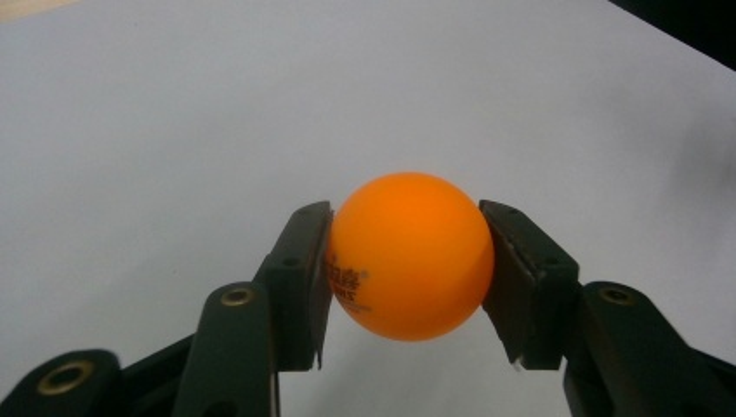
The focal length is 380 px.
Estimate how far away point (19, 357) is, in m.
0.14
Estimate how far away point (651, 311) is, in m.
0.06
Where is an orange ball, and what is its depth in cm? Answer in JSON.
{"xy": [410, 247], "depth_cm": 6.2}
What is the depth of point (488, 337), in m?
0.18
